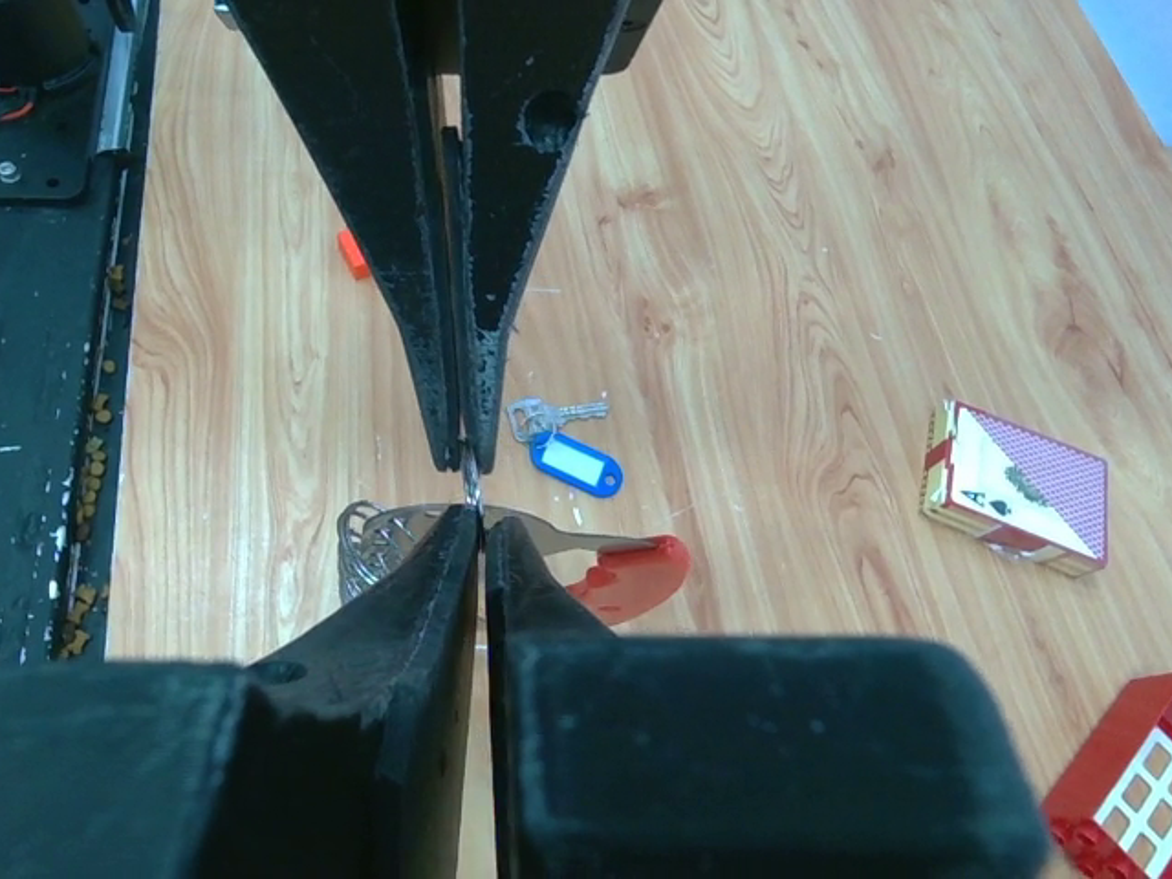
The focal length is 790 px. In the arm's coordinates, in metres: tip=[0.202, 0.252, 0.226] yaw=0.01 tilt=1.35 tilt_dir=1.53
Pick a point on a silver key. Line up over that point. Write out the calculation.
Silver key: at (541, 420)
Going straight down, the gripper lands at: (409, 697)
Offset right in the image ~ 0.058 m
Offset up in the image ~ 0.136 m
Image right, in the arm's axes = (cos(yaw), sin(yaw)) = (cos(0.01), sin(0.01)) = (1.000, 0.010)
Image up, in the arm's axes = (-sin(yaw), cos(yaw)) = (-0.010, 1.000)
Move = offset right * image right + offset up * image up = 0.058 * (1.000, 0.010) + 0.136 * (-0.010, 1.000) = (0.057, 0.137) m
New position = tip + move = (0.202, 0.252) + (0.057, 0.137) = (0.259, 0.389) m
Distance to move = sqrt(0.057**2 + 0.137**2) = 0.148 m
Lined up already (within 0.02 m)? 0.148 >= 0.02, so no
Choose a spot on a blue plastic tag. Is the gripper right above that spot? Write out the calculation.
Blue plastic tag: at (568, 458)
Going straight down, the gripper lands at: (409, 697)
Offset right in the image ~ 0.071 m
Offset up in the image ~ 0.114 m
Image right, in the arm's axes = (cos(yaw), sin(yaw)) = (cos(0.01), sin(0.01)) = (1.000, 0.010)
Image up, in the arm's axes = (-sin(yaw), cos(yaw)) = (-0.010, 1.000)
Move = offset right * image right + offset up * image up = 0.071 * (1.000, 0.010) + 0.114 * (-0.010, 1.000) = (0.070, 0.115) m
New position = tip + move = (0.202, 0.252) + (0.070, 0.115) = (0.272, 0.367) m
Distance to move = sqrt(0.070**2 + 0.115**2) = 0.135 m
Lined up (within 0.02 m)? 0.135 >= 0.02, so no
